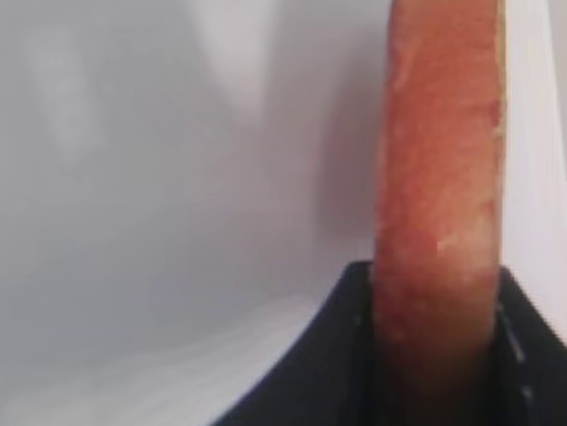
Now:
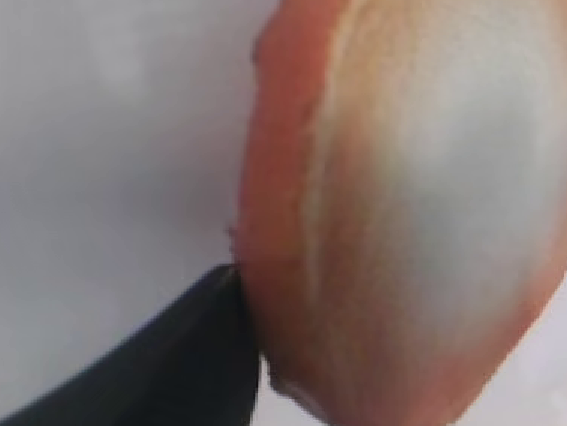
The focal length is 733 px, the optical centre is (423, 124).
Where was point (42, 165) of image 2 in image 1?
out of view
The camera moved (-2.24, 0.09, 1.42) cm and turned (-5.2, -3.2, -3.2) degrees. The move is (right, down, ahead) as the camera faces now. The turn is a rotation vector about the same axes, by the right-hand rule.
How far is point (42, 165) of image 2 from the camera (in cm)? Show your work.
In image 1: out of view, so can't triangulate
Depth by eye ≈ 12.2 cm
